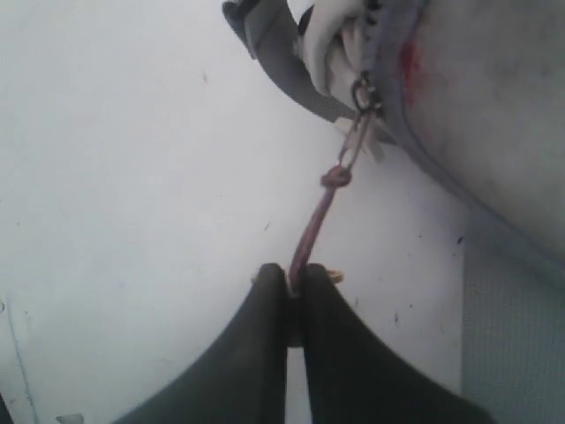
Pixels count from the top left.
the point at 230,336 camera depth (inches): 3.3
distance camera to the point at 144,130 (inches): 10.1
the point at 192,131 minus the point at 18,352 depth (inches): -1.6
